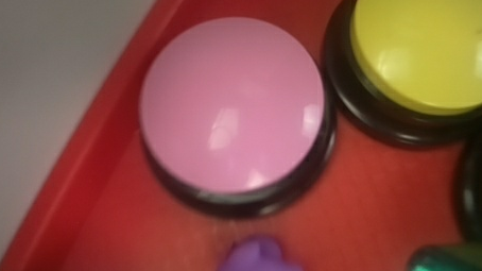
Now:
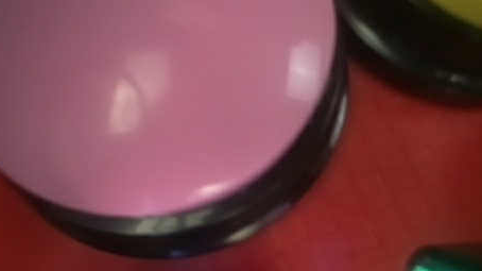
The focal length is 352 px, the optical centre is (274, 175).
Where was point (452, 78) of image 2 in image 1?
[398, 132]
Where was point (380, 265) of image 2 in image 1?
[347, 237]
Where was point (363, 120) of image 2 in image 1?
[345, 152]
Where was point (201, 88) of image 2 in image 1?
[257, 133]
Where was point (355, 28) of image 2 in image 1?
[342, 99]
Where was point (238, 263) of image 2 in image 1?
[264, 227]
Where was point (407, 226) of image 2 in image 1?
[365, 217]
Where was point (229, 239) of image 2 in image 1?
[261, 210]
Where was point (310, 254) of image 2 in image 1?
[306, 226]
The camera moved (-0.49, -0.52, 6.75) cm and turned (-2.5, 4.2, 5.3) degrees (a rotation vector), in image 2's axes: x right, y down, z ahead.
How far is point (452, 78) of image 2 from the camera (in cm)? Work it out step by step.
Match in image 1: (398, 132)
Lens distortion: small
With the camera's turn undone = (398, 132) rotated by (2.5, -4.2, -5.3) degrees = (365, 108)
Parallax in x = 365 - 452 = -87 px
Pixels from centre = 365 - 274 = 91 px
Depth = (focal length · move right - pixels from centre · move ahead) / parallax = (352 · (-0.49) - 91 · 6.75) / (-87) = (-172.48 - 614.25) / (-87) = -786.73 / (-87) = 9.0 cm
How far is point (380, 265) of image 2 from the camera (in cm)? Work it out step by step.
Match in image 1: (347, 237)
Lens distortion: small
With the camera's turn undone = (347, 237) rotated by (2.5, -4.2, -5.3) degrees = (325, 215)
Parallax in x = 325 - 380 = -55 px
Pixels from centre = 325 - 274 = 51 px
Depth = (focal length · move right - pixels from centre · move ahead) / parallax = (352 · (-0.49) - 51 · 6.75) / (-55) = (-172.48 - 344.25) / (-55) = -516.73 / (-55) = 9.4 cm
